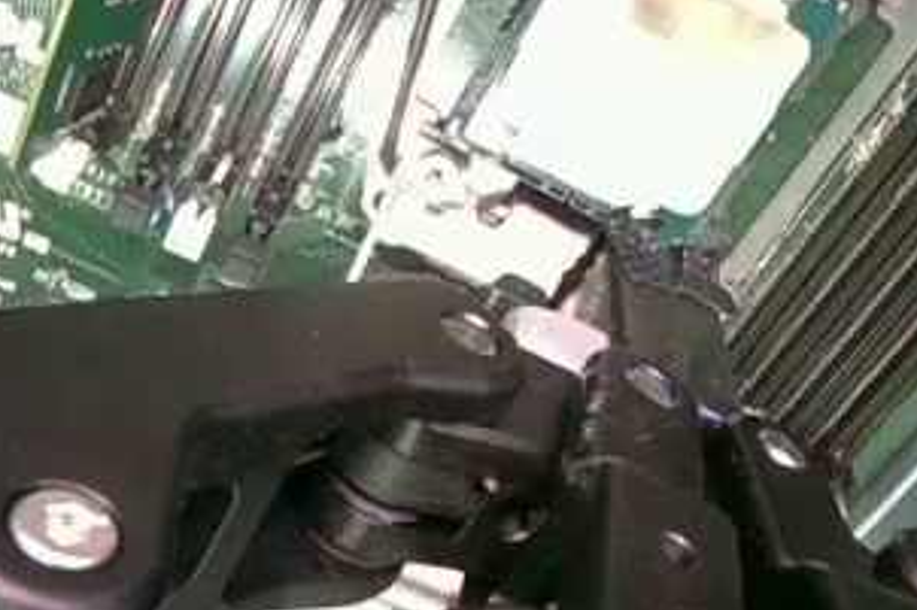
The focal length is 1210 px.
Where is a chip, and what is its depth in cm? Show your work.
Location: (651, 65)
Opposite edges: (542, 4), (756, 137)
Apparent size = sqrt((756 - 542)**2 + (137 - 4)**2) = 252 px
Actual size ~ 4.3 cm
Depth = focal length * actual size / apparent size = 1210 * 4.3 / 252 = 20.6 cm
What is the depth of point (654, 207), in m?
0.22
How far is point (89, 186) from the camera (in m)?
0.22
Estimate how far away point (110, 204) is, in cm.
22.6
